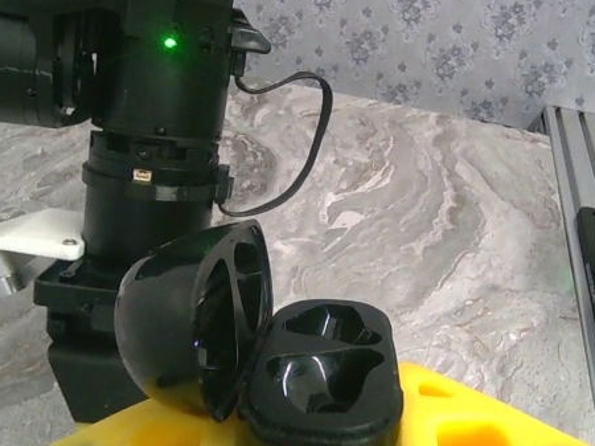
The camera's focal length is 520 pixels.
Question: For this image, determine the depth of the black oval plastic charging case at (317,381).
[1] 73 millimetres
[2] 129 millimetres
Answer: 1

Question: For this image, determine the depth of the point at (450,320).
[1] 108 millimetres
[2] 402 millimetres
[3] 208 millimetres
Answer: 2

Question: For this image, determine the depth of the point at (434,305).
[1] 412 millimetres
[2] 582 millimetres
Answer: 1

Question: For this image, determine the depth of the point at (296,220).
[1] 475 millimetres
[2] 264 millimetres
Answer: 1

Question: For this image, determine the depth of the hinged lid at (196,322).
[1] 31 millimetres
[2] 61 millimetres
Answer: 2

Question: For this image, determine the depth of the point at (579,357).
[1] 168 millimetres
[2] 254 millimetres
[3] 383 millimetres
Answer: 3

